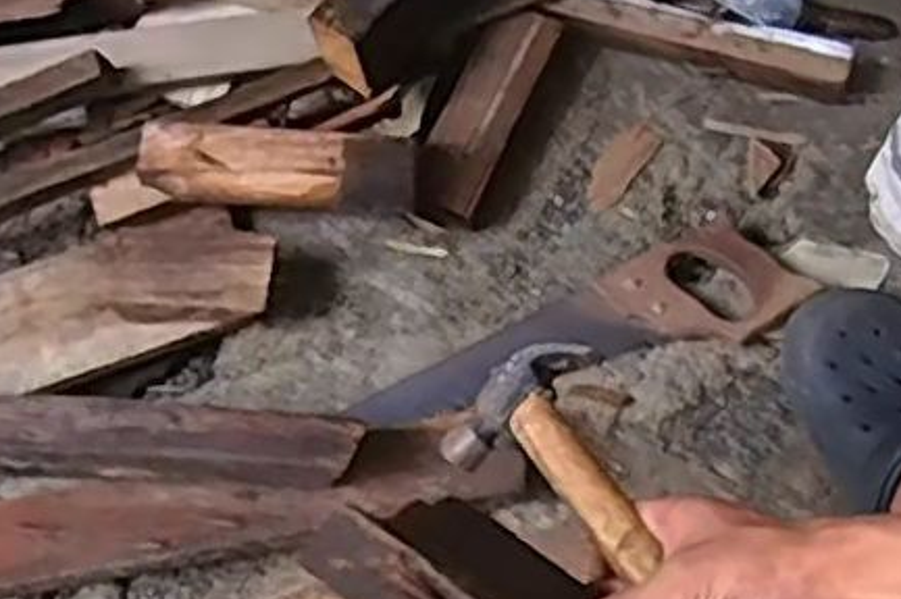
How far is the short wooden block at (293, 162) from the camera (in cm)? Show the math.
Edge pixels: (136, 158), (414, 177)
Physical span ~ 20.4 cm
Span in pixels = sqrt((414 - 136)**2 + (177 - 158)**2) = 279 px
Focal length ~ 1200 px
Depth = focal length * physical span / span in pixels = 1200 * 20.4 / 279 = 87.7 cm
